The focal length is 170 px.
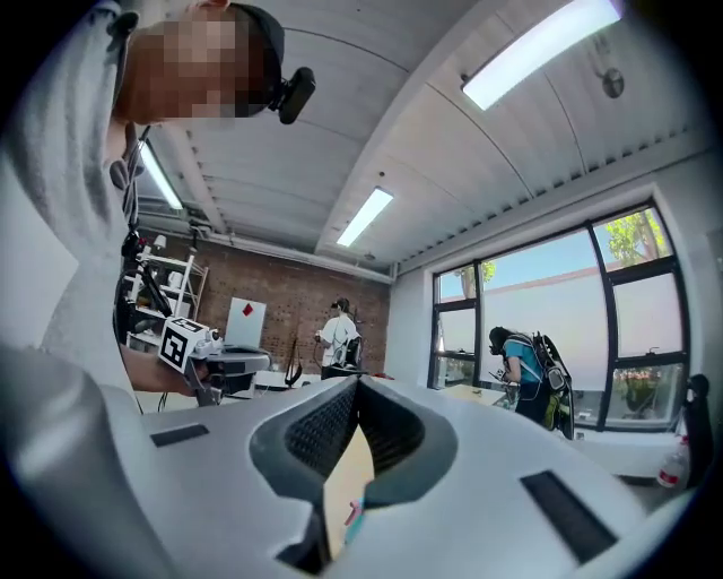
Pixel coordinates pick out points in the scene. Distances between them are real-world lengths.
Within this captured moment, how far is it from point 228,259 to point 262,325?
156.8 centimetres

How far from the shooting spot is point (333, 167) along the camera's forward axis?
1584 millimetres

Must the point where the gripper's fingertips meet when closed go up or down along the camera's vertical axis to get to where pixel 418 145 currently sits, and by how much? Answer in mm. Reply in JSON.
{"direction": "up", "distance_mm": 1380}

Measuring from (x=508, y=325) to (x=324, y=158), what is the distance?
303.9cm

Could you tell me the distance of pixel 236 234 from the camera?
2993 mm

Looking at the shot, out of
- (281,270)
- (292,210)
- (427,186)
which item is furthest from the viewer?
(281,270)

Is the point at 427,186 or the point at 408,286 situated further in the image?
the point at 408,286

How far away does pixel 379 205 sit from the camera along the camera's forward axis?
1.60m

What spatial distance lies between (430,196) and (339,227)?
1.50 metres

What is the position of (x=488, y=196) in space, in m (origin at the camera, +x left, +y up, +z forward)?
(-1.505, 1.135, 1.562)

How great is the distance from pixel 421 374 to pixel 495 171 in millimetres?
3142

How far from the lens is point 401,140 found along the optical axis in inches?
47.00

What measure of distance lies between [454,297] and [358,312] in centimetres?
195.4

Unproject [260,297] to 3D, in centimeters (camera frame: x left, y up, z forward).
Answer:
(185.6, -9.0, 292.6)

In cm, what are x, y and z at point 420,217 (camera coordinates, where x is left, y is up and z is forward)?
(-85.5, 106.1, 221.3)

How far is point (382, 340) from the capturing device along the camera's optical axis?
3.81 metres

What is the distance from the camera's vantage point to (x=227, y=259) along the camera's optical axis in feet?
9.01

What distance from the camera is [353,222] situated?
192.0 cm

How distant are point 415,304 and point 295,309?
7.604 feet

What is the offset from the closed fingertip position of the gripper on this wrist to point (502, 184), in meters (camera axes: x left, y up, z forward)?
(-1.554, 1.232, 1.246)

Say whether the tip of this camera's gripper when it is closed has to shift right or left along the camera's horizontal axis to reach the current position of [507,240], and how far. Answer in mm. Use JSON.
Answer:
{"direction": "right", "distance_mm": 1960}

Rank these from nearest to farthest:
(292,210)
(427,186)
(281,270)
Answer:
1. (427,186)
2. (292,210)
3. (281,270)

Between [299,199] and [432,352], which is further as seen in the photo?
[432,352]

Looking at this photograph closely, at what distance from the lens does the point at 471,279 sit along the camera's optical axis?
2.52 meters

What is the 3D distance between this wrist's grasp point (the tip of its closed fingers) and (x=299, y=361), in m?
3.38

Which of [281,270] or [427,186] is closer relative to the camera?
[427,186]

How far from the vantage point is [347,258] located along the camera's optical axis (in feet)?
12.21
